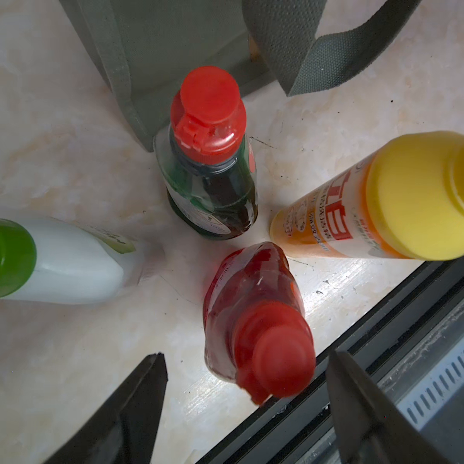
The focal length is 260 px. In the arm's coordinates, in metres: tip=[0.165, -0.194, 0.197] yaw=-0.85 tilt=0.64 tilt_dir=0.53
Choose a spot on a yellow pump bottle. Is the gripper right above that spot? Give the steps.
Yellow pump bottle: at (423, 198)
Where the gripper would land: (244, 369)
Gap right in the picture ≈ 0.066 m
Gap up in the picture ≈ 0.058 m
Picture right, in the arm's axes = (cos(yaw), sin(yaw)) = (cos(-0.85), sin(-0.85)) = (0.660, -0.751)
Picture up, in the arm's axes = (-sin(yaw), cos(yaw)) = (0.751, 0.660)
Move = gap right × picture right + gap up × picture up = 0.066 × (0.660, -0.751) + 0.058 × (0.751, 0.660) = (0.087, -0.011) m
Goal = tip + move = (0.165, -0.194) + (0.087, -0.011) = (0.252, -0.205) m
Distance to move = √(0.087² + (-0.011)²) = 0.088 m
Lined up (within 0.02 m)? 0.088 ≥ 0.02, so no
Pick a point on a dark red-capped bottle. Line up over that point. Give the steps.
Dark red-capped bottle: at (260, 353)
Where the gripper would land: (244, 369)
Gap right in the picture ≈ 0.004 m
Gap up in the picture ≈ 0.009 m
Picture right, in the arm's axes = (cos(yaw), sin(yaw)) = (cos(-0.85), sin(-0.85)) = (0.660, -0.751)
Picture up, in the arm's axes = (-sin(yaw), cos(yaw)) = (0.751, 0.660)
Move = gap right × picture right + gap up × picture up = 0.004 × (0.660, -0.751) + 0.009 × (0.751, 0.660) = (0.009, 0.003) m
Goal = tip + move = (0.165, -0.194) + (0.009, 0.003) = (0.174, -0.191) m
Distance to move = √(0.009² + 0.003²) = 0.009 m
Lined up to begin with (within 0.02 m)? 0.009 < 0.02, so yes
